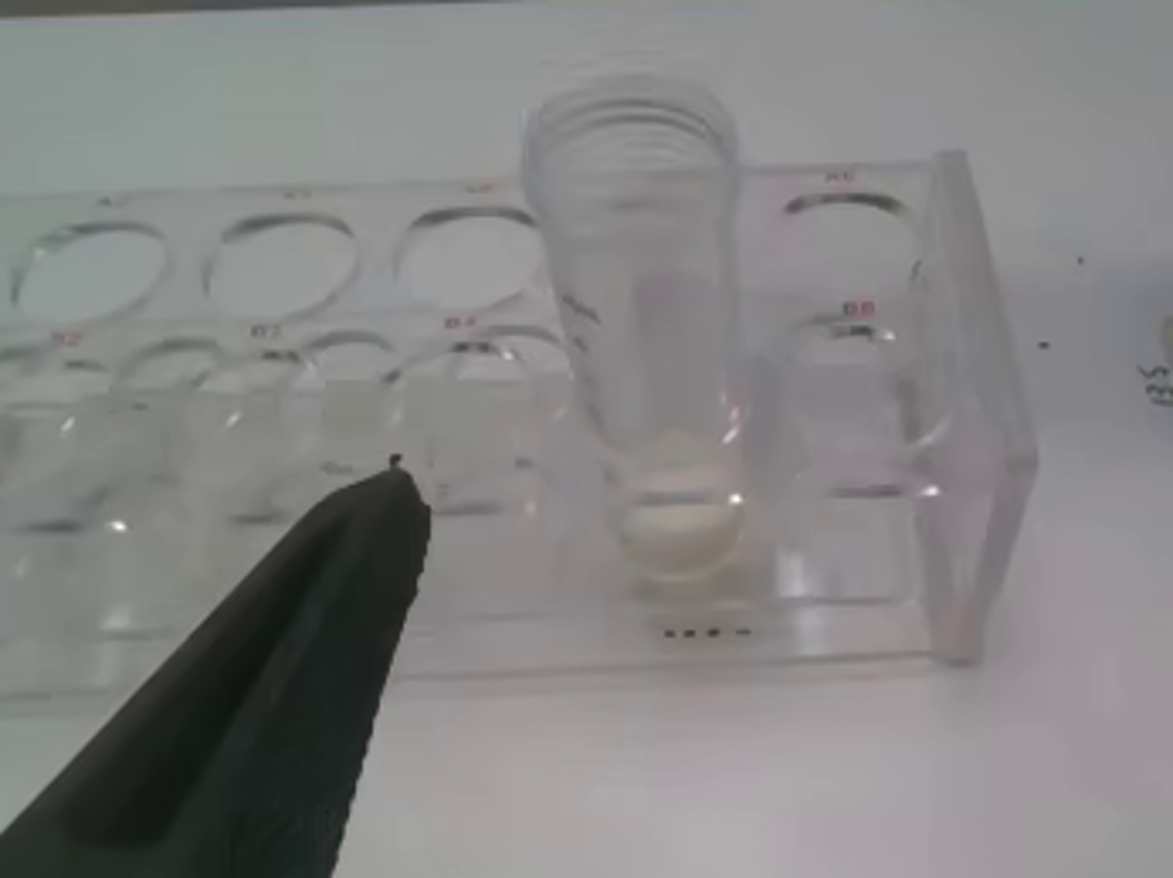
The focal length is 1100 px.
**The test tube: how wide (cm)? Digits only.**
2.8

